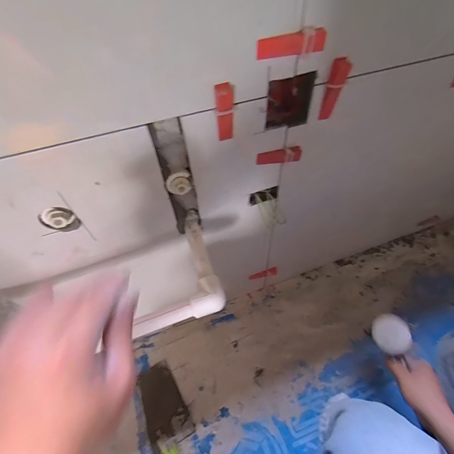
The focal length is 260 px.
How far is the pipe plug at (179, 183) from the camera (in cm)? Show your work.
Edges: (165, 183), (192, 183)
True size ≈ 4.1 cm
Size in pixels = 192 - 165 = 27 px
Distance = focal length · true size / size in pixels = 260 · 4.1 / 27 = 39.5 cm
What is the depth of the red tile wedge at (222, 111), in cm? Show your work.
Edges: (223, 82), (227, 139)
True size ≈ 7.3 cm
Size in pixels = √((227 - 223)² + (139 - 82)²) = 57 px
Distance = focal length · true size / size in pixels = 260 · 7.3 / 57 = 33.3 cm
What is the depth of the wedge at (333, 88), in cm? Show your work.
Edges: (344, 56), (326, 119)
True size ≈ 9.1 cm
Size in pixels = √((344 - 326)² + (119 - 56)²) = 66 px
Distance = focal length · true size / size in pixels = 260 · 9.1 / 66 = 35.8 cm
